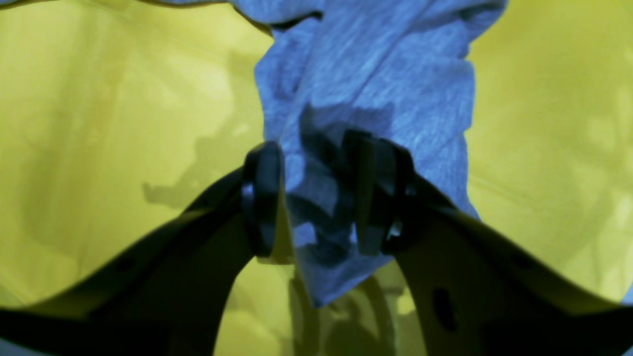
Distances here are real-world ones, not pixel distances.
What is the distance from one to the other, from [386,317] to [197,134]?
17.7 centimetres

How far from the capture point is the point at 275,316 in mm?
195

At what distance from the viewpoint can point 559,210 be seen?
0.587 ft

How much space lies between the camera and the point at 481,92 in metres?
0.169

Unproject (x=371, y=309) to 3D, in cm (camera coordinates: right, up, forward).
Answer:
(3.5, -8.9, 18.6)

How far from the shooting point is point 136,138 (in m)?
0.171

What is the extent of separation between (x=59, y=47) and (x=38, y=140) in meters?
0.060

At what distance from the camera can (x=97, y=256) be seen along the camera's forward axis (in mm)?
189

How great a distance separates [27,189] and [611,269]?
0.401m

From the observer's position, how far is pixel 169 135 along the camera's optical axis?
0.170m

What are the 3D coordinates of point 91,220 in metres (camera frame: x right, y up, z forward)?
(-0.158, -0.027, 0.182)

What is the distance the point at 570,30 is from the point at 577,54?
0.015 m

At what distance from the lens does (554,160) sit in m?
0.174

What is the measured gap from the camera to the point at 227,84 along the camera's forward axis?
165 millimetres

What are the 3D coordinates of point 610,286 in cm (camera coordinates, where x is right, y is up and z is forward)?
(20.2, -7.4, 18.4)

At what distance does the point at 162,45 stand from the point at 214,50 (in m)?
0.032

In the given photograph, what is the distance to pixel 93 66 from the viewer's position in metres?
0.163

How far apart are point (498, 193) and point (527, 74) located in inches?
3.02
